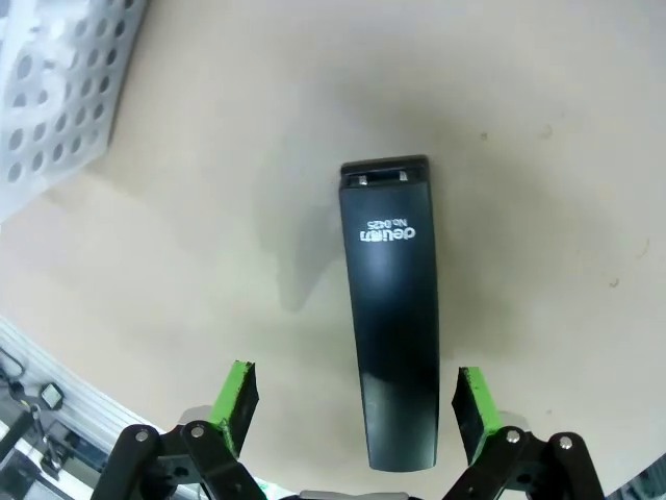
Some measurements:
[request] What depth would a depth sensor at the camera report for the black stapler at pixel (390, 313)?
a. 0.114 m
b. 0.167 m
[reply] a. 0.114 m
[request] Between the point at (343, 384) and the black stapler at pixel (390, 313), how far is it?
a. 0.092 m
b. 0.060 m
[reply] a. 0.092 m
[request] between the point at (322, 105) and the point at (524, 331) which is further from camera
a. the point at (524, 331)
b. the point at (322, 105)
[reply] a. the point at (524, 331)
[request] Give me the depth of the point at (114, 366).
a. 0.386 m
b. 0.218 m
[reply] b. 0.218 m
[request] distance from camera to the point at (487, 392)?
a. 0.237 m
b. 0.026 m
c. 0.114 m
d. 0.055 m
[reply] c. 0.114 m
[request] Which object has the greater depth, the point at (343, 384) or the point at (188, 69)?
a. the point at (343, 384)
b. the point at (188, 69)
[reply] a. the point at (343, 384)
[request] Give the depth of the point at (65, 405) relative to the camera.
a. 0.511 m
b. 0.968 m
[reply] a. 0.511 m
